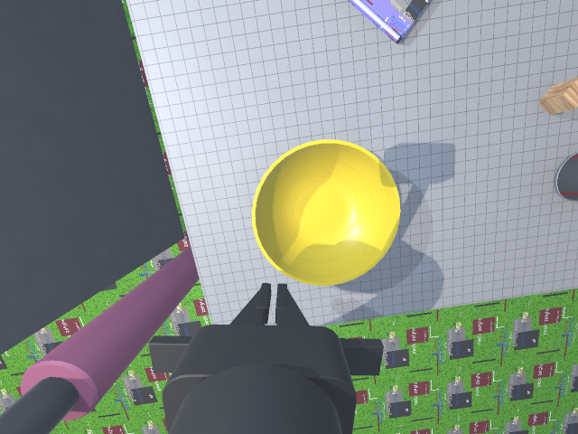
What's the depth to the spot at pixel (440, 327)? Answer in a sentence.
It's roughly 1034 mm from the lens.

Depth-wise, which is further back, the spot at pixel (575, 307) or the bowl @ (326, 212)? Answer in a sentence.
The spot at pixel (575, 307) is deeper.

What distance separates the spot at pixel (233, 35) from the camera? Answer in a sentence.
I'd estimate 196 mm.

Work out how far the block @ (561, 98) is from the camera's viewpoint. Answer in a sentence.
It's roughly 196 mm from the lens.

